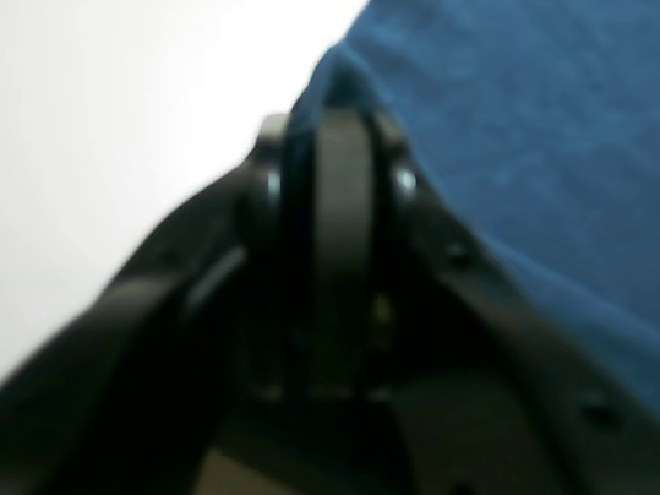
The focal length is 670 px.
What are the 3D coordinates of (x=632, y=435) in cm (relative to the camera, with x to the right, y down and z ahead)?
(2.8, 1.7, 6.4)

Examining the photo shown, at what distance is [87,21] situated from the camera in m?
0.22

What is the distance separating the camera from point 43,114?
8.02 inches

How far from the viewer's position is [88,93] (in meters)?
0.21

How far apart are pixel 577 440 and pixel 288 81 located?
0.570ft

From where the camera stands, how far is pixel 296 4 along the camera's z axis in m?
0.23

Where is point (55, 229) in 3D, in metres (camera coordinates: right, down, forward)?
(-0.079, -0.005, 0.190)

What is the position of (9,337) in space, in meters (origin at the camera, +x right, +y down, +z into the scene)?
(-0.086, 0.024, 0.178)

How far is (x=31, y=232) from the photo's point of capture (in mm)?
189

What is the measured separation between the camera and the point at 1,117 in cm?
20.2

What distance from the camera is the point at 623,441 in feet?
0.21

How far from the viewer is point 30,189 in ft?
0.64

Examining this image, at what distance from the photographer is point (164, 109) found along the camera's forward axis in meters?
0.21
